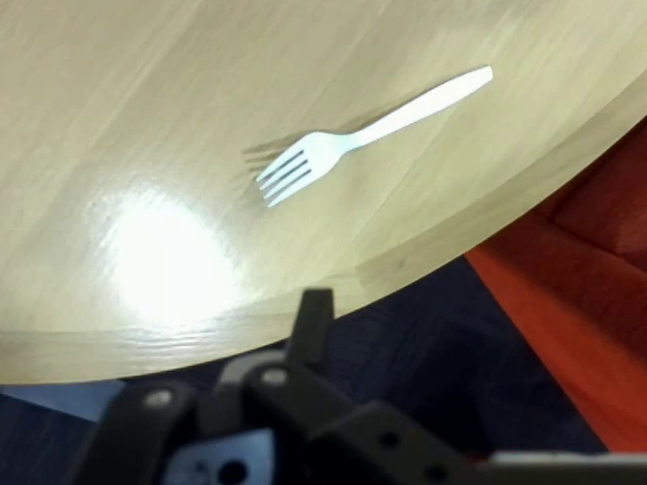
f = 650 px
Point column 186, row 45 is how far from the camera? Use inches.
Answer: Approx. 12.9 inches
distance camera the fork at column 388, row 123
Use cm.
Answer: Approx. 37.8 centimeters
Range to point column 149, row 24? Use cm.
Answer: Approx. 31.8 centimeters
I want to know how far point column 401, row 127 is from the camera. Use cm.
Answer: Approx. 38.1 centimeters
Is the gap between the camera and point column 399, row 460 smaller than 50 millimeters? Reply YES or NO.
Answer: NO
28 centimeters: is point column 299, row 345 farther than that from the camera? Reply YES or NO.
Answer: NO
